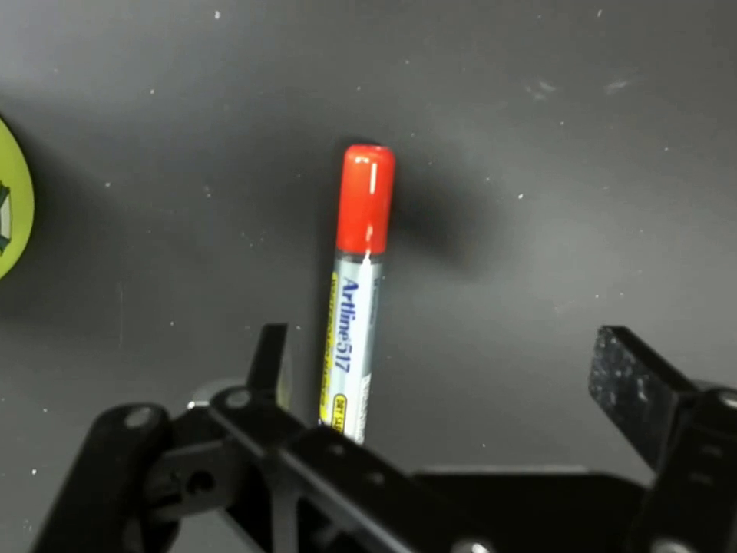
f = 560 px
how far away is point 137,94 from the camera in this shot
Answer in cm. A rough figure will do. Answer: 19 cm
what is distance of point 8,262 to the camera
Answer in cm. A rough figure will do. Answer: 19 cm
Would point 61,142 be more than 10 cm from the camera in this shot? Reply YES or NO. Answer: YES
